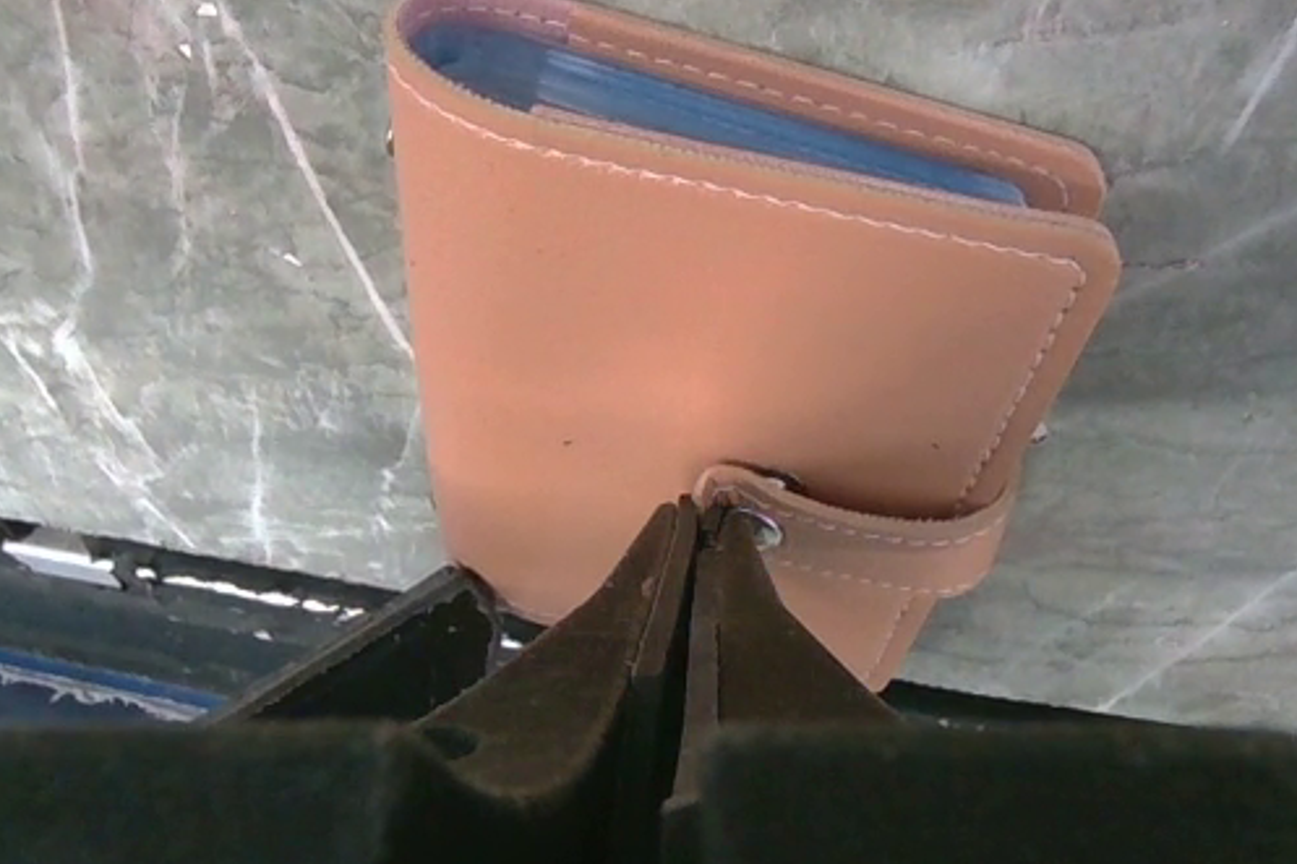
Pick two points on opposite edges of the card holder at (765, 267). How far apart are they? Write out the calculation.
Real size ≈ 7.5 cm
Edges: (405, 268), (1026, 440)
Size in the image = √((1026 − 405)² + (440 − 268)²) = 644 px
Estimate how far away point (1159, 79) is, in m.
0.109
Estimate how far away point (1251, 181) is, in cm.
11.5
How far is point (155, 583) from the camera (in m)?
0.252
